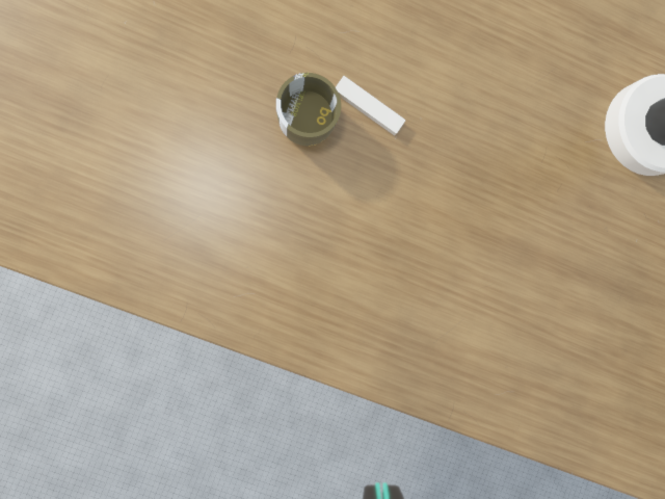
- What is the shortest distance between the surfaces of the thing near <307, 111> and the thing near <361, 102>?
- 0.8 centimeters.
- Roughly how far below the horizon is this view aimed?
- 84 degrees.
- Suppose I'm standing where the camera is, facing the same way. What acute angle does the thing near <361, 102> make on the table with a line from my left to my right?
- 34 degrees.
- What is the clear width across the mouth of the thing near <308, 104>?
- 4.5 centimeters.
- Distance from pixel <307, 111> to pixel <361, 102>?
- 4.8 centimeters.
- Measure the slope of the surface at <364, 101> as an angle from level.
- 1 degree.
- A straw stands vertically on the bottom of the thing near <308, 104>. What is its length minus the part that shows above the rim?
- 2.8 centimeters.
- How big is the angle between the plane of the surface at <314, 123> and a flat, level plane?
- 0 degrees.
